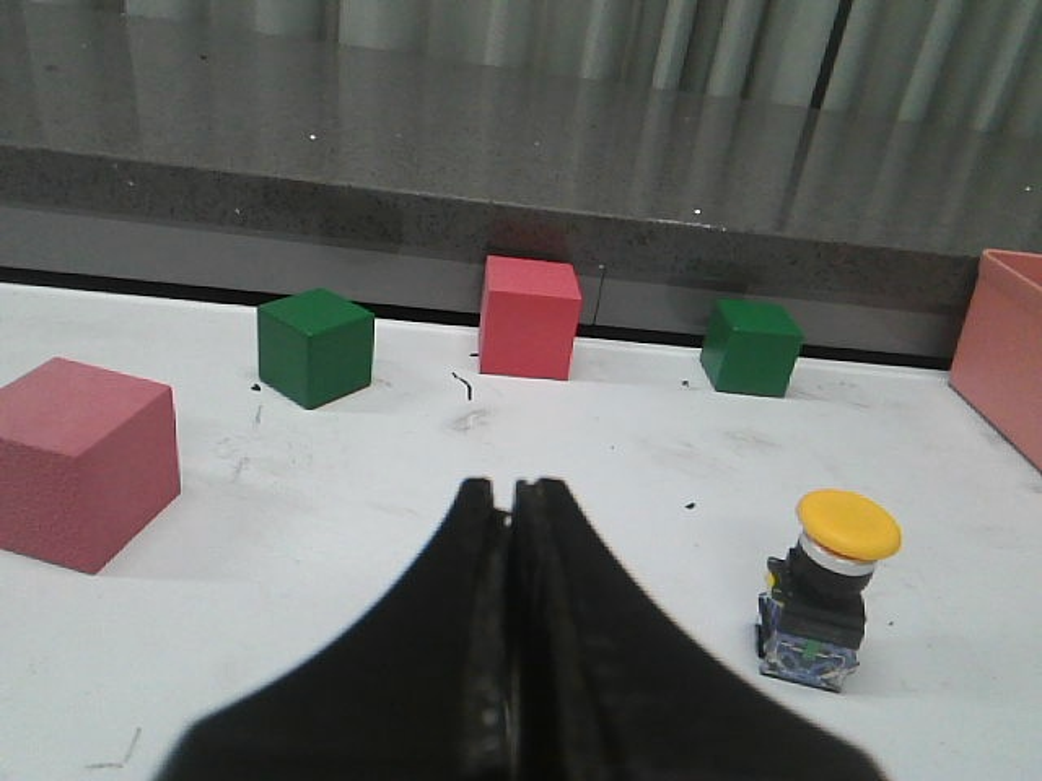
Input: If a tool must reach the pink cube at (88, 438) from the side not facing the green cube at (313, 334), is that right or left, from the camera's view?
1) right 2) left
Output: 2) left
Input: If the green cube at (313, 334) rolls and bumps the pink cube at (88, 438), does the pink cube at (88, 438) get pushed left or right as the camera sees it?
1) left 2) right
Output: 1) left
